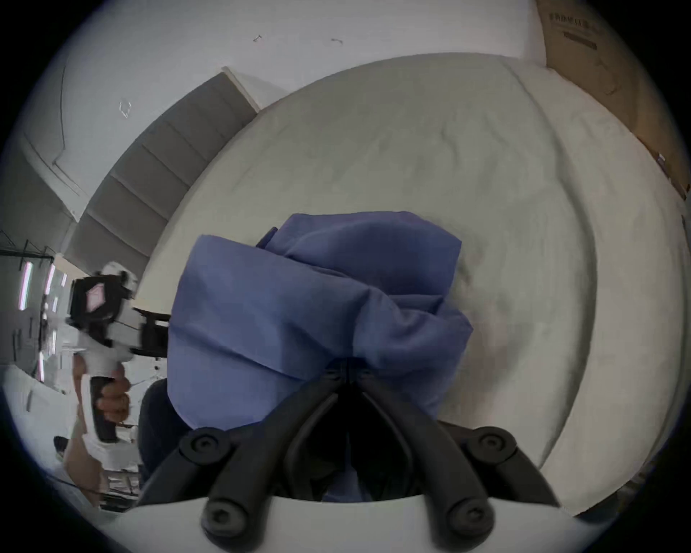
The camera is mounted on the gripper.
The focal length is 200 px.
range to the surface at <258, 143>:
40.5 cm.
the surface at <279, 333> distance from the surface at <367, 175>:
16.0 cm.
depth reading for the surface at <401, 295>:
11.2 cm.
estimated 3D distance, the surface at <258, 143> to the surface at <355, 344>:
52.1 cm.
the surface at <401, 295> / the surface at <464, 227> distance:
6.8 cm.
the surface at <367, 175> distance to camera:
18.1 cm.
the surface at <355, 344> camera distance:
10.5 cm.
